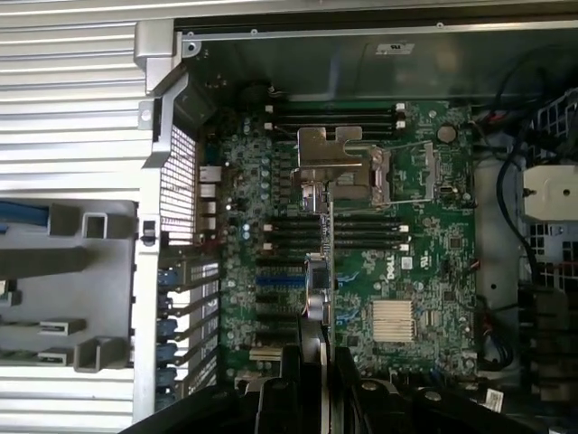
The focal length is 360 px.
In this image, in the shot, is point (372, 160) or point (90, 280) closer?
point (372, 160)

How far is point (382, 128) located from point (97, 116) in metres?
0.360

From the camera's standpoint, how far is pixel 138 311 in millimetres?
263

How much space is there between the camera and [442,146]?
405mm

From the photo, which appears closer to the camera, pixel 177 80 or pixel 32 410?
pixel 177 80

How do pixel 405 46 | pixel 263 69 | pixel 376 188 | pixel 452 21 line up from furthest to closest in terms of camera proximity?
1. pixel 376 188
2. pixel 263 69
3. pixel 405 46
4. pixel 452 21

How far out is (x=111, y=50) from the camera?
461mm

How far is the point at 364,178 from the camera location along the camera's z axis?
0.407 m

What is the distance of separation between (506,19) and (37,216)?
489mm

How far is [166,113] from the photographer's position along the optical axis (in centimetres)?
28.9

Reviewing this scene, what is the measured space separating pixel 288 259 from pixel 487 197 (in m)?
0.238

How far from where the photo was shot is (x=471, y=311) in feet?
1.275

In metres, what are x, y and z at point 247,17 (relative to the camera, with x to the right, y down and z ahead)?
(-0.031, -0.158, 0.274)

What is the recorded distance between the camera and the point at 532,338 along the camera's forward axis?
1.067ft

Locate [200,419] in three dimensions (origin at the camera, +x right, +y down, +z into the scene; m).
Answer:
(-0.022, 0.049, 0.087)

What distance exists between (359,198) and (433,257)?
0.347ft

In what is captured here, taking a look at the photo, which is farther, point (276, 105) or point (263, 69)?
point (276, 105)

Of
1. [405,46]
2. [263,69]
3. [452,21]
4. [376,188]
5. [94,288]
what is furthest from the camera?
[94,288]

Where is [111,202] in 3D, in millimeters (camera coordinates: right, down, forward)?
(-222, -23, 444)

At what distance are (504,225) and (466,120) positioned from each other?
5.01 inches

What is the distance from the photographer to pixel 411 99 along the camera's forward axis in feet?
1.352

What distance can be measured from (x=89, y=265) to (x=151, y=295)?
0.229 metres

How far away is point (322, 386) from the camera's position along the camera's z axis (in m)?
0.123
